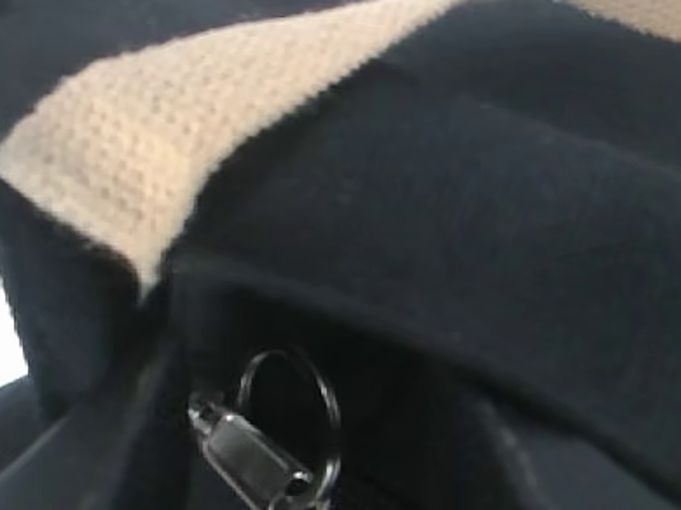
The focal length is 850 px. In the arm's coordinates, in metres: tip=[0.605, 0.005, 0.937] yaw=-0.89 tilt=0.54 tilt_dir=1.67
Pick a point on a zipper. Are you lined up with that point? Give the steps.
Zipper: at (280, 467)
Where the gripper would land: (308, 395)
Gap right in the image ≈ 0.001 m
Gap up in the image ≈ -0.005 m
Image right, in the arm's axes = (cos(yaw), sin(yaw)) = (cos(-0.89), sin(-0.89)) = (0.629, -0.777)
Image up, in the arm's axes = (-sin(yaw), cos(yaw)) = (0.777, 0.629)
Move = gap right * image right + gap up * image up = 0.001 * (0.629, -0.777) + (-0.005) * (0.777, 0.629) = (-0.003, -0.004) m
Target = tip + move = (0.605, 0.005) + (-0.003, -0.004) = (0.602, 0.001) m
Distance to move = sqrt((-0.003)^2 + (-0.004)^2) = 0.005 m
Lined up (within 0.02 m)? 0.005 < 0.02, so yes
